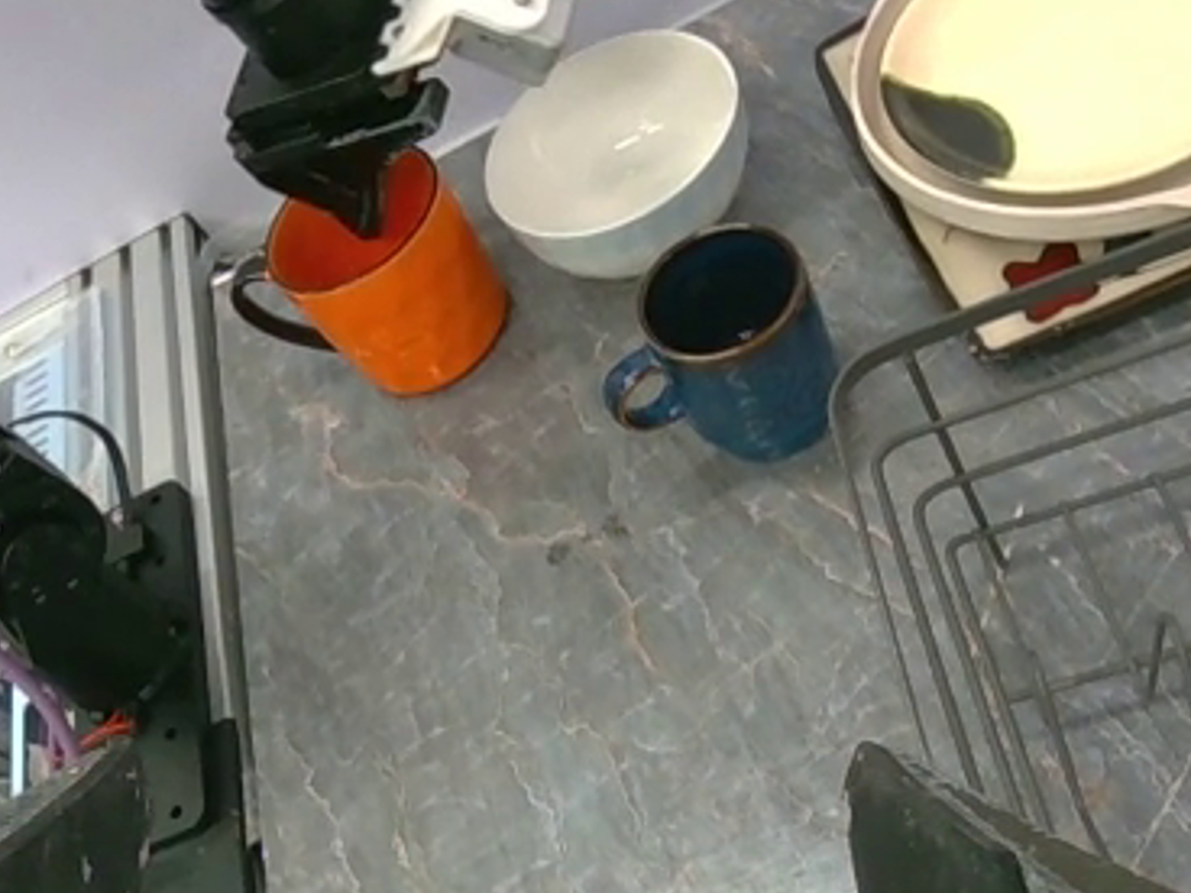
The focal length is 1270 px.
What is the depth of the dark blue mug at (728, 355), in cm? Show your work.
Physical span: about 8.1 cm
Opposite edges: (707, 438), (762, 228)
Apparent span = sqrt((762 - 707)^2 + (438 - 228)^2) = 217 px
Distance from the camera = focal length * physical span / apparent span = 1270 * 8.1 / 217 = 47.4 cm
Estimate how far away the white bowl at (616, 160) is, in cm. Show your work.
Physical span: about 11.9 cm
Opposite edges: (525, 244), (726, 61)
Apparent span = sqrt((726 - 525)^2 + (244 - 61)^2) = 272 px
Distance from the camera = focal length * physical span / apparent span = 1270 * 11.9 / 272 = 55.6 cm
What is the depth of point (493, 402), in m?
0.597
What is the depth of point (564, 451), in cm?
56.6
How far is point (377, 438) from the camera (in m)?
0.618
